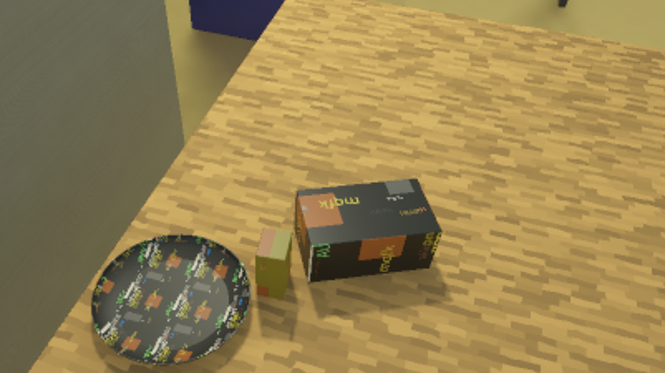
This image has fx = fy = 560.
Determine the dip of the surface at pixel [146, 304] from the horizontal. 0 deg
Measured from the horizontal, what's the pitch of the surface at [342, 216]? 0 deg
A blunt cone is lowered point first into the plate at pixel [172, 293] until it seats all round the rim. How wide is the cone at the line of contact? 0.171 m
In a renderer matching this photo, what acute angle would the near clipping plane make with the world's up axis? 43 deg
